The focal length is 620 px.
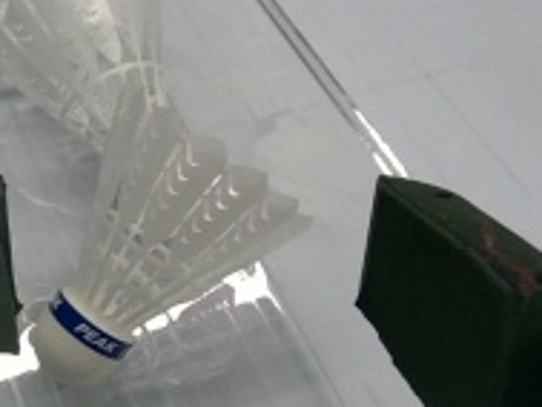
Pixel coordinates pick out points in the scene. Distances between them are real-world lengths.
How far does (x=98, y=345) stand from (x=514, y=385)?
0.107m

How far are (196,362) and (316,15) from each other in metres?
0.188

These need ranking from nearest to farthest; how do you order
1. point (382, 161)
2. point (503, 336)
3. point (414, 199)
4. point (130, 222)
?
point (503, 336) → point (414, 199) → point (130, 222) → point (382, 161)

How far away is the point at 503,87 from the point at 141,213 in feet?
0.711

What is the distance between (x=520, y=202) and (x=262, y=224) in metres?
0.156

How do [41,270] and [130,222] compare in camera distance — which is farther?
[41,270]

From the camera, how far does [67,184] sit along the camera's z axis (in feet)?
0.716

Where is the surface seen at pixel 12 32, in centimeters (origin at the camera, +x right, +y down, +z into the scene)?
(-8.2, -5.4, 19.2)

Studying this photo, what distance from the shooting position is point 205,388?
18.8 centimetres

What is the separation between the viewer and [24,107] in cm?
23.3

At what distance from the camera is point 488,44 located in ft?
1.087

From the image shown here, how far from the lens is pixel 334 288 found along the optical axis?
0.224 m

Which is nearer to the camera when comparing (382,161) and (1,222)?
(1,222)

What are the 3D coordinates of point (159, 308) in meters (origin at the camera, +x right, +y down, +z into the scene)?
(-0.030, 0.028, 0.163)

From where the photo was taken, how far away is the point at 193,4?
11.64 inches

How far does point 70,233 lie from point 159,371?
58 mm

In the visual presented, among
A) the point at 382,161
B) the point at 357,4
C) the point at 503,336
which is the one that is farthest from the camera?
the point at 357,4

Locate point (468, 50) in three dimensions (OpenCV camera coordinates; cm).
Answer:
(9.1, -7.2, 32.5)

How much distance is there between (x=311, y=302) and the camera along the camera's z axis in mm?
218

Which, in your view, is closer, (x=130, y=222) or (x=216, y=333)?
(x=130, y=222)

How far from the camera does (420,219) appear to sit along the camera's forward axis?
99 millimetres

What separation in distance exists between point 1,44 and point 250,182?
0.346ft

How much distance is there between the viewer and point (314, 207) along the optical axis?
0.243m
